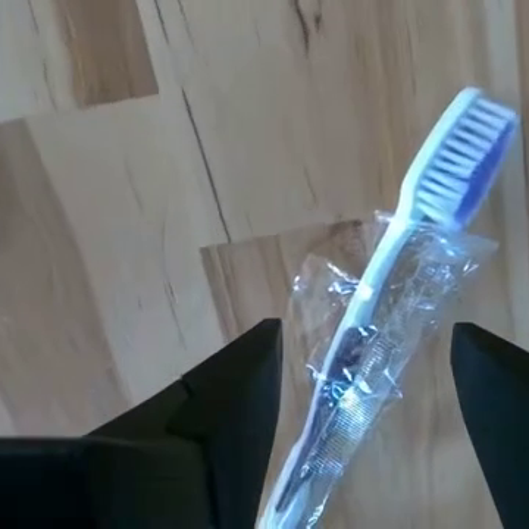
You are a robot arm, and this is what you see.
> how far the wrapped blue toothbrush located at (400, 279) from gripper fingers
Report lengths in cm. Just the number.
2.9
